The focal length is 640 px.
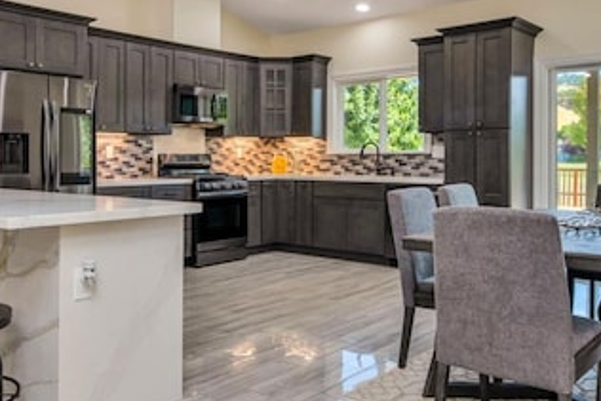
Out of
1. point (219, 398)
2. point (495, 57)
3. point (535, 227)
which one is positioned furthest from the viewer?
point (495, 57)

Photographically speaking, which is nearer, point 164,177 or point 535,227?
point 535,227

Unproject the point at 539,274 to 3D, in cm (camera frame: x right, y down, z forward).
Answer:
(78, 25, 222)

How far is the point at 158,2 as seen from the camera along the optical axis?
675 centimetres

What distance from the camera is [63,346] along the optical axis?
232cm

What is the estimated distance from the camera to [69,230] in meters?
2.30

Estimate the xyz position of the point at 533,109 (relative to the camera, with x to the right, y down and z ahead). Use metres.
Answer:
(2.17, -0.86, 6.35)

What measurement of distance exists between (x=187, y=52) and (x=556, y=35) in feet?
11.8

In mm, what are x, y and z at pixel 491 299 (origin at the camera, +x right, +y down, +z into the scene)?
(663, 352, 2329)

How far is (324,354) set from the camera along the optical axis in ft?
11.8

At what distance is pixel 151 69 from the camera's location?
6474 millimetres

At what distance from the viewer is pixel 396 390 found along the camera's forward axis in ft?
10.1

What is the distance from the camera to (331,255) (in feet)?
23.8

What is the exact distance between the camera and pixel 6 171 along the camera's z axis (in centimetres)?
474

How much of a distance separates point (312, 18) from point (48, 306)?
5.99 meters

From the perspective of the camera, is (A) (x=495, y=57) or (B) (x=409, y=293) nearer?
(B) (x=409, y=293)

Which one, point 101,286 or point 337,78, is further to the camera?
point 337,78

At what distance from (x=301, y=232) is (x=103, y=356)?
16.6 feet

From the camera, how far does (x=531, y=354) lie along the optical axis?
228 centimetres

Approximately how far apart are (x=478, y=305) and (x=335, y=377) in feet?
3.64

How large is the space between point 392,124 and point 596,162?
217 centimetres

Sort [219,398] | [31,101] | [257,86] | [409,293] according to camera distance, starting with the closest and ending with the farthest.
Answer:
[219,398]
[409,293]
[31,101]
[257,86]

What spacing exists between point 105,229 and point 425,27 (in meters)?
5.40
